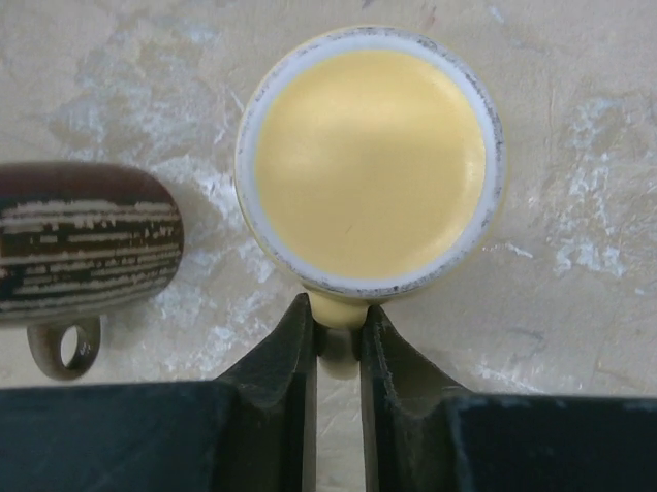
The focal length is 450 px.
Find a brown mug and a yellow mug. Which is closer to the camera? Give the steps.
Brown mug: at (39, 242), depth: about 13.4 cm
Yellow mug: at (371, 170), depth: about 8.8 cm
Compare the depths: 8.8 < 13.4
Closer: yellow mug
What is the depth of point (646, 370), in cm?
19.3
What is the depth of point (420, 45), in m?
0.09
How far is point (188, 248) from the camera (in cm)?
20.6
